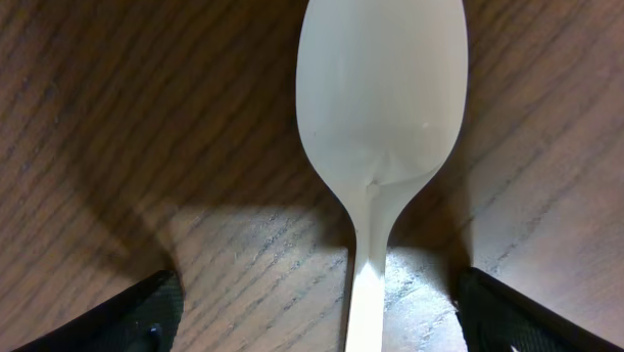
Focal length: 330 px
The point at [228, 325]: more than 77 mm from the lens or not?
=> yes
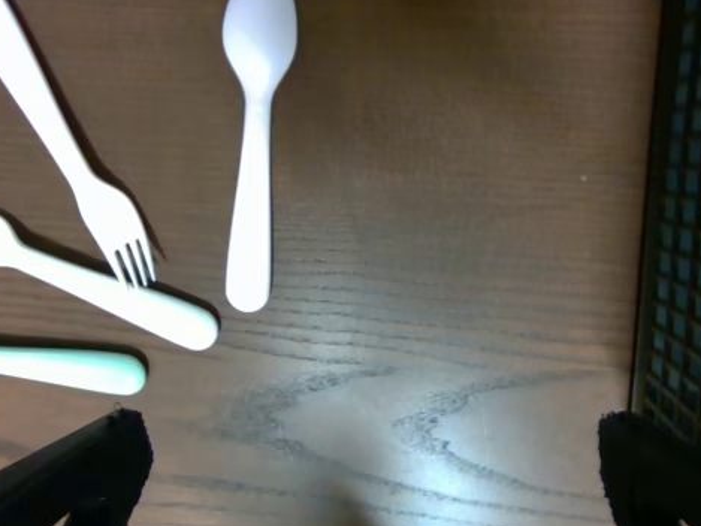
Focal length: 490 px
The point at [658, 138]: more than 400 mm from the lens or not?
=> no
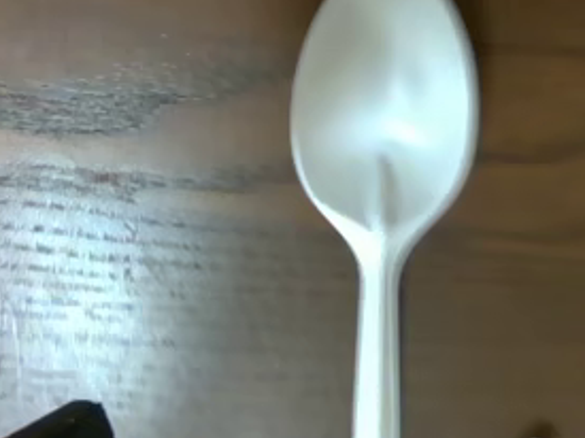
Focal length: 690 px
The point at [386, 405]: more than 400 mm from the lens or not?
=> no
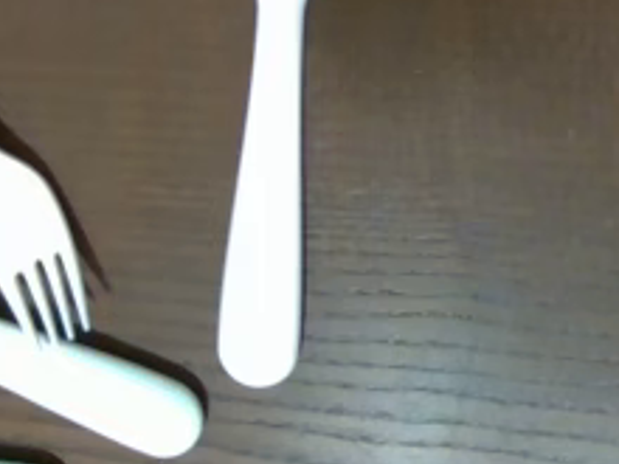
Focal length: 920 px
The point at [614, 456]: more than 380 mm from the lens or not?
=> no
